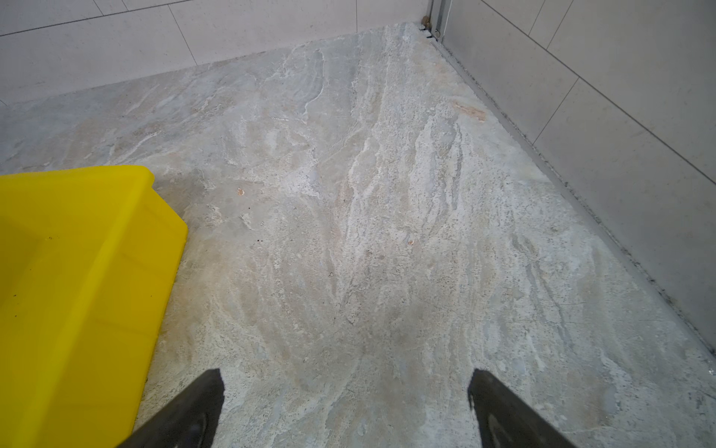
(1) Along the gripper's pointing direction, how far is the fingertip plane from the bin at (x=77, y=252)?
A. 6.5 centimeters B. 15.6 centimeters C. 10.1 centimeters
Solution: B. 15.6 centimeters
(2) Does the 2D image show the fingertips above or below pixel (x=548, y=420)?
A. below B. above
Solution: B. above
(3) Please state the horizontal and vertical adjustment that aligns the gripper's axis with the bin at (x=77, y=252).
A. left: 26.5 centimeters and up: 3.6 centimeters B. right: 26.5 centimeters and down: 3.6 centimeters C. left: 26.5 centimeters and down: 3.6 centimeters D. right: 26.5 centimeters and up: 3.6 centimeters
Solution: C. left: 26.5 centimeters and down: 3.6 centimeters
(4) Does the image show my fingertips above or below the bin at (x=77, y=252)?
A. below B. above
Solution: A. below
